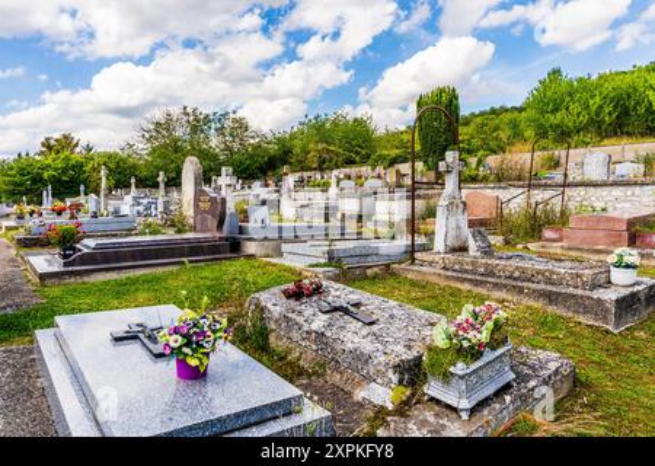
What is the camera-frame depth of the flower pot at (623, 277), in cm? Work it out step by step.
Edges: (609, 276), (637, 276)
Physical size across the view ≈ 34.2 cm
Apparent size = 637 - 609 = 28 px
Focal length ≈ 470 px
Distance = focal length × physical size / apparent size = 470 × 34.2 / 28 = 574.1 cm
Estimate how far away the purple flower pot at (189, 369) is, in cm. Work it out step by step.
Edges: (175, 365), (206, 374)
Physical size across the view ≈ 22.0 cm
Apparent size = √((206 - 175)² + (374 - 365)²) = 32 px
Distance = focal length × physical size / apparent size = 470 × 22.0 / 32 = 323.1 cm
